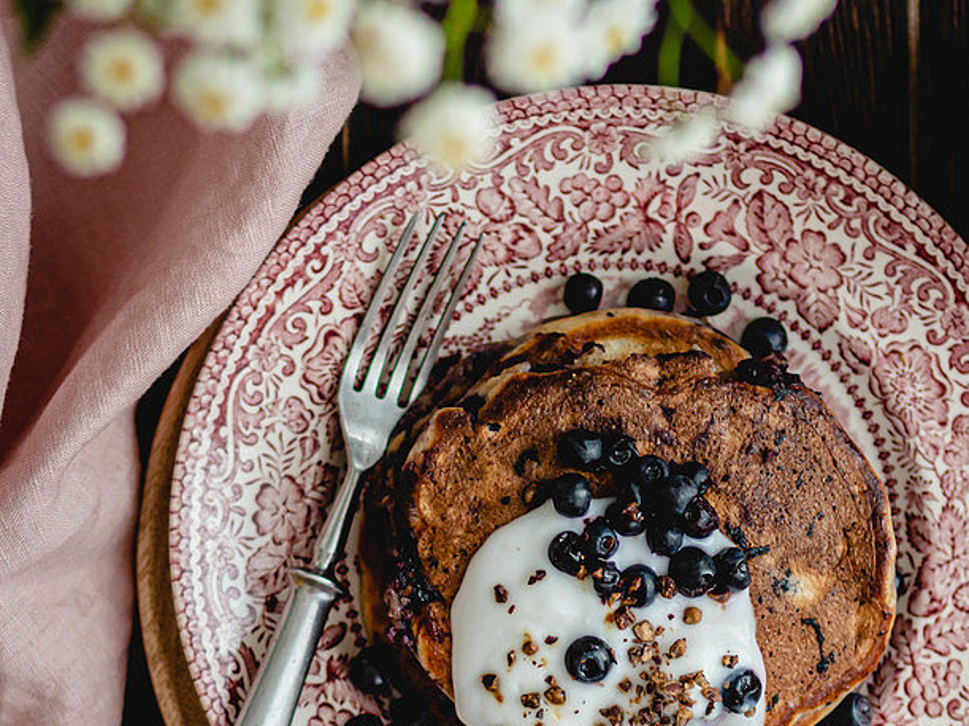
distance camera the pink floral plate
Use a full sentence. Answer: The distance from the camera to the pink floral plate comes out to 539 mm.
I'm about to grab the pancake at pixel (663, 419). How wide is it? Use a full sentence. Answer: The span of the pancake at pixel (663, 419) from edge to edge is 127 mm.
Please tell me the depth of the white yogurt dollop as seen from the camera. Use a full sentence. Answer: The estimated depth of the white yogurt dollop from the camera is 491 mm.
